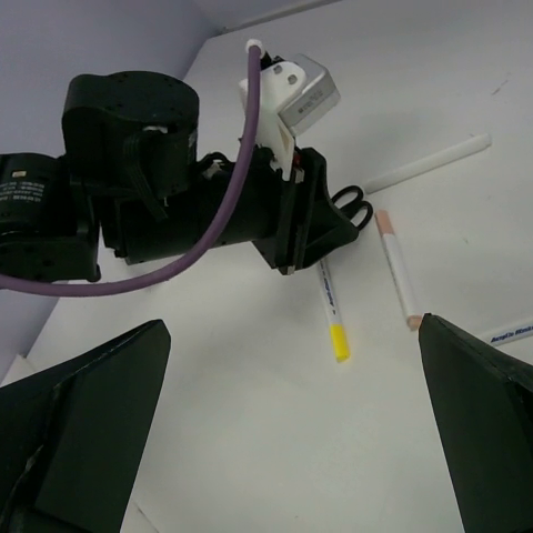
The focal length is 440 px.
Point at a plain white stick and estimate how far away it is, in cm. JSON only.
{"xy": [478, 143], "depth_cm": 38.1}
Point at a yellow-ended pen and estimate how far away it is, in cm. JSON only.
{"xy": [337, 330], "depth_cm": 38.4}
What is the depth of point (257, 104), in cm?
25.6
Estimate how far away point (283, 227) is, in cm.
31.6
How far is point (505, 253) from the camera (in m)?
0.33
